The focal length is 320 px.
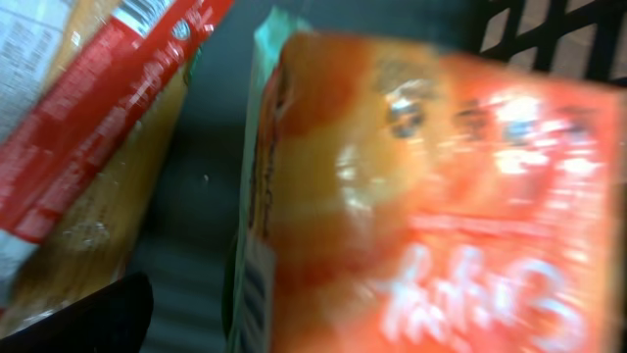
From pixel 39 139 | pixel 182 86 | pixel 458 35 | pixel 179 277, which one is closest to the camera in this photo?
pixel 39 139

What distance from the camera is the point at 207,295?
163 mm

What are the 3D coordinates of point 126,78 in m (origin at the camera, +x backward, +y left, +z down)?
(-0.120, 0.071, -0.037)

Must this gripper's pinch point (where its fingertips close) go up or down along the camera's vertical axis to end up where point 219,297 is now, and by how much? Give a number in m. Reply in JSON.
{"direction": "down", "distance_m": 0.029}

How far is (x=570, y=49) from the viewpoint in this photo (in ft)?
0.407

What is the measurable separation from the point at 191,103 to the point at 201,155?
0.087 ft

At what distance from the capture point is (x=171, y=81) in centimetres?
13.1

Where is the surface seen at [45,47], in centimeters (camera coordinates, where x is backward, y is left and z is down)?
(-11.9, 10.2, -4.9)

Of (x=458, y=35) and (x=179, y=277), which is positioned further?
(x=458, y=35)

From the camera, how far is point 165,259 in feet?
0.520

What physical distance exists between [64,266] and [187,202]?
0.181 ft

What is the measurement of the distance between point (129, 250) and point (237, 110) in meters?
0.083

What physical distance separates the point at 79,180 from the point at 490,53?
0.199 m

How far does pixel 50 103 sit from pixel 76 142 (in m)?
0.016

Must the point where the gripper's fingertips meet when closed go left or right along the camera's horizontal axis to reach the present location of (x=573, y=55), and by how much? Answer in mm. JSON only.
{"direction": "right", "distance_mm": 101}

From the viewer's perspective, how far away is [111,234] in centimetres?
13.1

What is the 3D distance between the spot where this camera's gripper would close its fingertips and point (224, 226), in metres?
0.083

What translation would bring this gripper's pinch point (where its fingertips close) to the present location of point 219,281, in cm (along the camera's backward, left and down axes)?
(-6.9, 4.8, 2.0)

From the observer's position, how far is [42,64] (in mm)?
119

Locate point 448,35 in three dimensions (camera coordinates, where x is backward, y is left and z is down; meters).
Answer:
(-0.186, -0.079, -0.083)

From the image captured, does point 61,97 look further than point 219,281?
No

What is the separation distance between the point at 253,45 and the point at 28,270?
135 mm

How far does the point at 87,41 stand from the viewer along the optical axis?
120 millimetres

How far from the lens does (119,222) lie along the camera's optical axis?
0.433 ft

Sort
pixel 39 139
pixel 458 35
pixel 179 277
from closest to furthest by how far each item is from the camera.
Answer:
1. pixel 39 139
2. pixel 179 277
3. pixel 458 35

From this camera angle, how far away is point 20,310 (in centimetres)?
11.4

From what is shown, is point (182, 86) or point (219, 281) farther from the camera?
point (219, 281)
